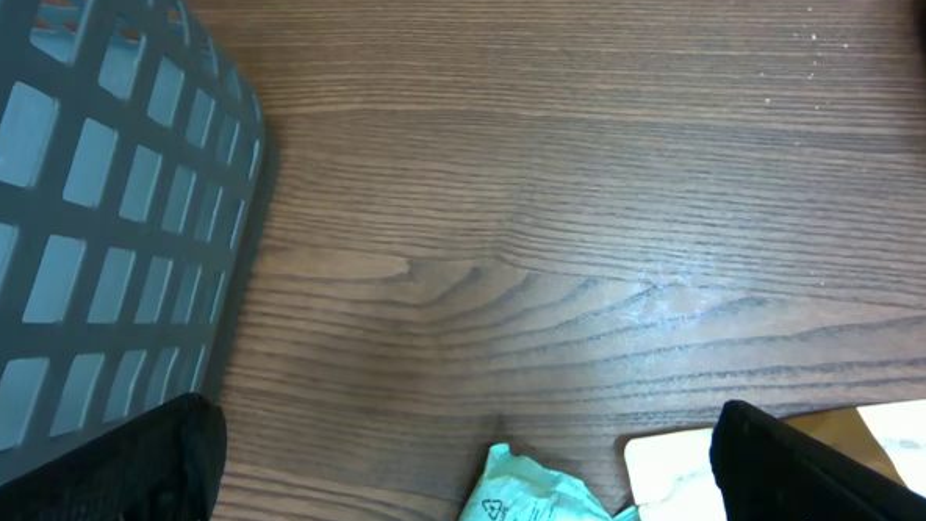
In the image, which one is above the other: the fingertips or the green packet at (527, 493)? In the image, the fingertips are above the green packet at (527, 493).
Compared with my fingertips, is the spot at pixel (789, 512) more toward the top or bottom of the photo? The spot at pixel (789, 512) is nearer the bottom of the photo than the fingertips.
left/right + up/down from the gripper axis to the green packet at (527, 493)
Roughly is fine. It's 3 centimetres right and 14 centimetres down in the gripper's frame.
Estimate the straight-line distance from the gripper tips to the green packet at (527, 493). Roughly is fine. I'd put it at 16 centimetres.
